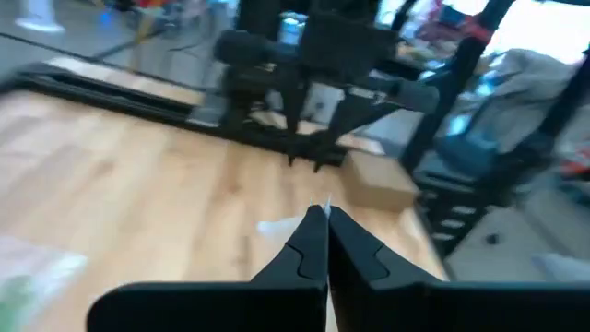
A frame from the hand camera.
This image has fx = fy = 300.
The distance from the camera to point 201,145 is 539 mm.
The depth of point 46,50 is 2372 mm.
In camera coordinates, point 38,59 has a depth of 2207 mm.
